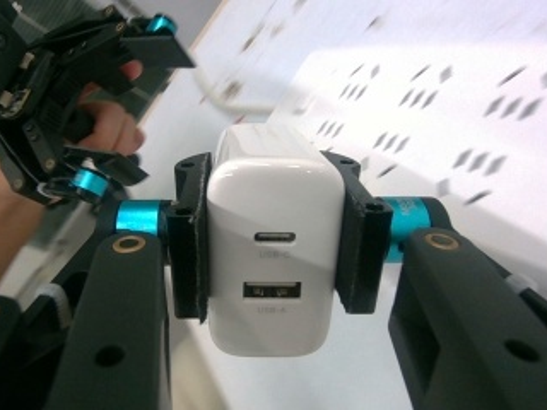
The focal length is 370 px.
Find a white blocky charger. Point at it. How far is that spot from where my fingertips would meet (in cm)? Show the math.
Where the fingertips would meet: pixel (263, 226), depth: about 11.2 cm
White blocky charger: pixel (276, 190), depth: about 8.5 cm
Ahead = object depth - fingertip depth = 8.5 - 11.2 = -2.7 cm
Right of the fingertips: about 0.1 cm
Down from the fingertips: about -1.0 cm
Straight-line distance = sqrt(ahead^2 + right^2 + down^2) = sqrt((-2.7)^2 + 0.1^2 + (-1.0)^2) = 2.9 cm
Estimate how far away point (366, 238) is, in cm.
8.1
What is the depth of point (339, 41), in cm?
29.5
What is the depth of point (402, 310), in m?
0.078
